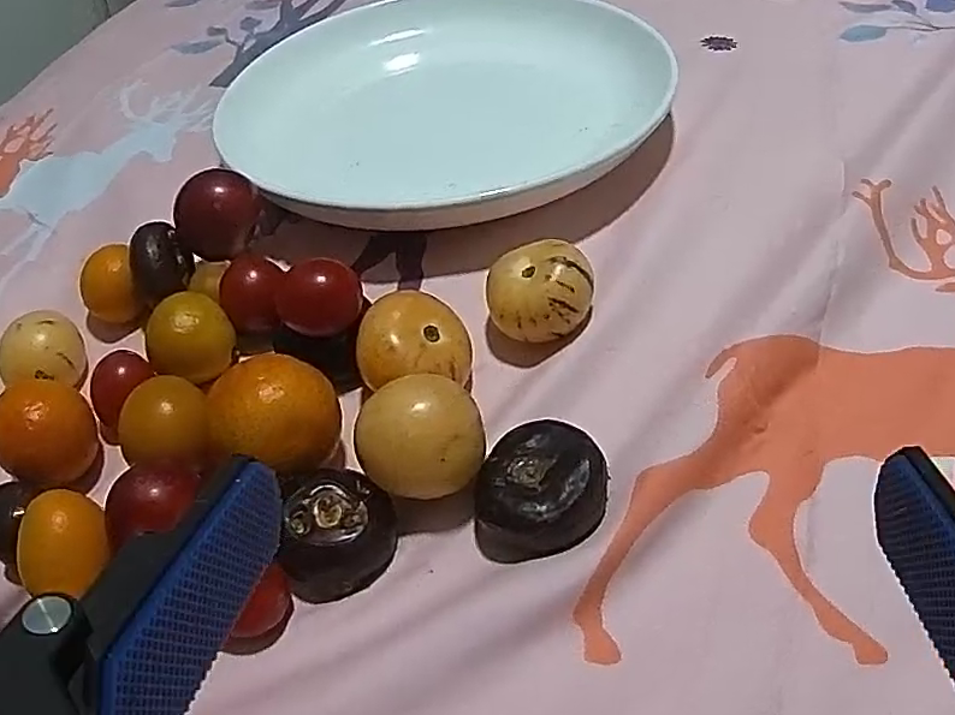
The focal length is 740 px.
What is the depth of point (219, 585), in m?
0.085
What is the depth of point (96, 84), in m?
0.483
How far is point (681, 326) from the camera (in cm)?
28.4
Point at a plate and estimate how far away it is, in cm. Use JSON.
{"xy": [446, 102], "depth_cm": 42.7}
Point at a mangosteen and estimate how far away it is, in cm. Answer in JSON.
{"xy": [541, 489], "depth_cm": 21.2}
